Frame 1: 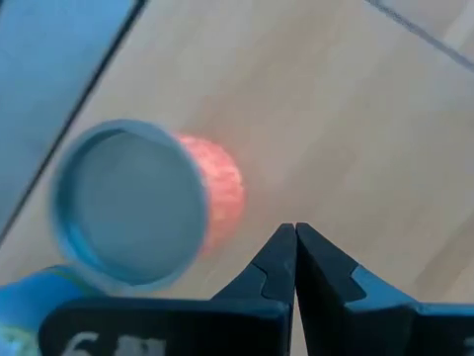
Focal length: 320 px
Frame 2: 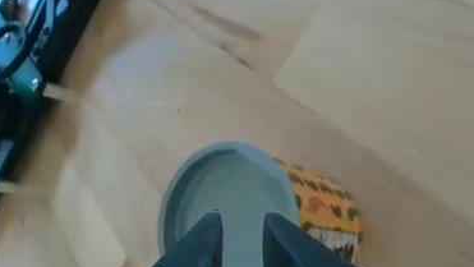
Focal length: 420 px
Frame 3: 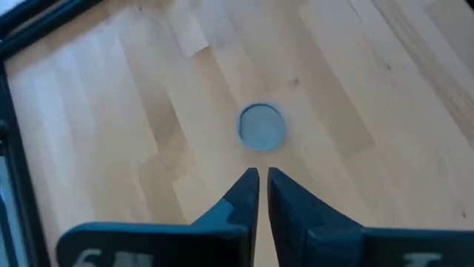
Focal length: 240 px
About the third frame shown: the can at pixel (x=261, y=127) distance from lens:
13.5 inches
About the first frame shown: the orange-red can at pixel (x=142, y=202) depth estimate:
4.8 inches
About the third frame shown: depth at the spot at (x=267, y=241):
12.6 inches
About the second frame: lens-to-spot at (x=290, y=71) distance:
8.7 inches
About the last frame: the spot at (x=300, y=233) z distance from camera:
2.5 inches
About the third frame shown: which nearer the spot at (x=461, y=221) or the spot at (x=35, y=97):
the spot at (x=461, y=221)
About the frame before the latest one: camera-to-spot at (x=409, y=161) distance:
6.8 inches
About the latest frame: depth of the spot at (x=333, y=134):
12.7 inches
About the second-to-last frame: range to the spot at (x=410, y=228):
6.5 inches
